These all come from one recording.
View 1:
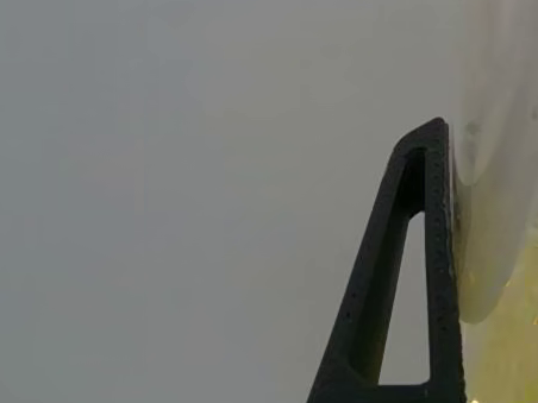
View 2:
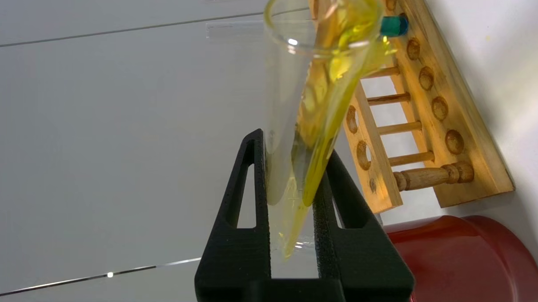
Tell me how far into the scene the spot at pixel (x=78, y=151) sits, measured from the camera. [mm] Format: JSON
{"estimate_mm": 434}
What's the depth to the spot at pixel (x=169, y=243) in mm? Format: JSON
{"estimate_mm": 395}
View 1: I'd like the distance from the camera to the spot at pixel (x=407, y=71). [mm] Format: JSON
{"estimate_mm": 454}
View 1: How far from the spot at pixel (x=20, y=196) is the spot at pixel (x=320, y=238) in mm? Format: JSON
{"estimate_mm": 174}
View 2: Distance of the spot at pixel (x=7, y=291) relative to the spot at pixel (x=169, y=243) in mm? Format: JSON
{"estimate_mm": 222}
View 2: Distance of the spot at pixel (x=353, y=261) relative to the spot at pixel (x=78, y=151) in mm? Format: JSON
{"estimate_mm": 481}
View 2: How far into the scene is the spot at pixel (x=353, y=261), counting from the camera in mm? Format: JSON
{"estimate_mm": 72}
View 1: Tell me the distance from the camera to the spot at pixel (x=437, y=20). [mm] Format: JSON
{"estimate_mm": 460}
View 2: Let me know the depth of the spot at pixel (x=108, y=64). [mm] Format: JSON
{"estimate_mm": 481}
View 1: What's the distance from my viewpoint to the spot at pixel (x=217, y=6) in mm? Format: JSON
{"estimate_mm": 492}
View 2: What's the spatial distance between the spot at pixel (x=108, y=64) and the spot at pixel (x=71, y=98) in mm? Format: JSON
{"estimate_mm": 80}
